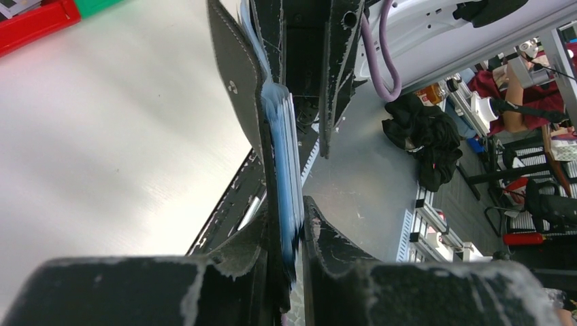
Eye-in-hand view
> What distance separates the spot at [51, 26] from the camera? Use centimetres. Just the number.
36.2
> Give the depth of the spot at [455, 223] relative to the camera. Use centimetres. Just the number.
305.8
> distance camera the spot at [479, 150]
Use centimetres. Just the number.
406.4
> How far is the spot at [455, 223] located from the spot at [154, 149]? Use centimetres. Just the number.
330.6
> Could you estimate how far the spot at [461, 134] is from the camera? Use centimetres. Just the number.
153.9
